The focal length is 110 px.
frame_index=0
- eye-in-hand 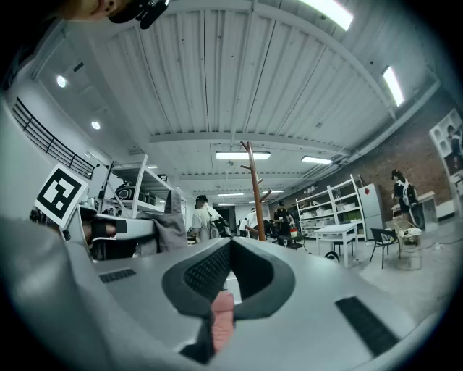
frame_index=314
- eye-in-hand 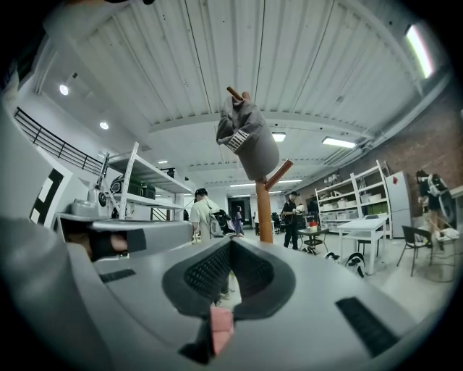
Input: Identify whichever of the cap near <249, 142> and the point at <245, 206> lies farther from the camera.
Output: The point at <245, 206>
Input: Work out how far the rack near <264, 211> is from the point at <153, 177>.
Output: 1.74 m
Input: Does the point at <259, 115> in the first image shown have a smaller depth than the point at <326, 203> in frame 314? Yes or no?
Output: Yes
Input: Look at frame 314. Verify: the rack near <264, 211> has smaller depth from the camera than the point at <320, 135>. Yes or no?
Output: Yes
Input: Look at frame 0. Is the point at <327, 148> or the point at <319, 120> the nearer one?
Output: The point at <319, 120>
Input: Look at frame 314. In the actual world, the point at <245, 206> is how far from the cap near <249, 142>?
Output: 5.29 m
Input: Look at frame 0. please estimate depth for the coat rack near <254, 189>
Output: 0.58 m
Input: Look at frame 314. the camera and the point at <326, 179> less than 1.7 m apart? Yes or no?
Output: No
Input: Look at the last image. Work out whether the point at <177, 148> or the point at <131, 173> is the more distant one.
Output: The point at <177, 148>
